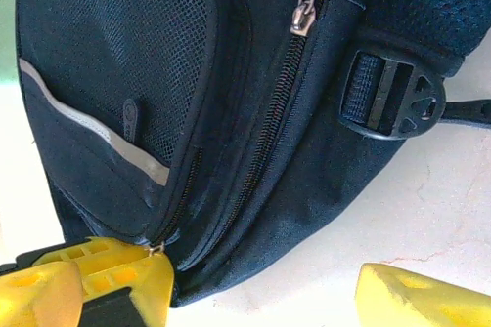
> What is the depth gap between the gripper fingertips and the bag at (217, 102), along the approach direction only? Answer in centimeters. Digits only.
8.6
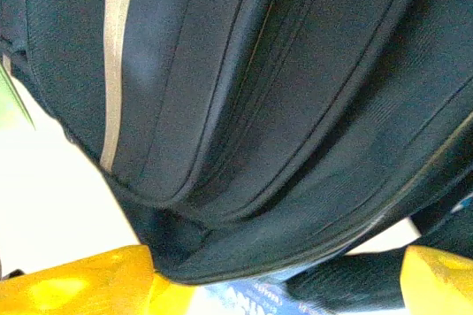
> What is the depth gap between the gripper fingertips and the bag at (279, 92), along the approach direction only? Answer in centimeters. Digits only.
4.1
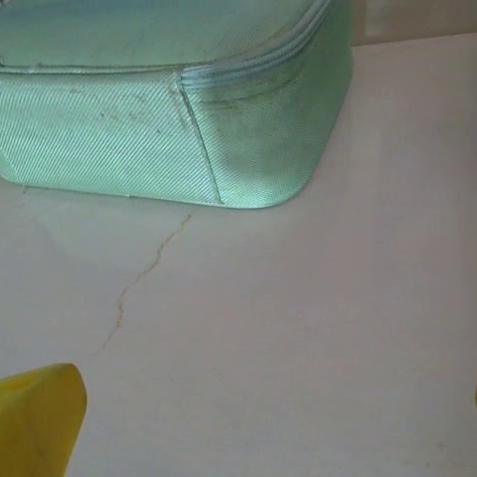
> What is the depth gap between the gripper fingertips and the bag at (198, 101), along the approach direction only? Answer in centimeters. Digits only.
13.1
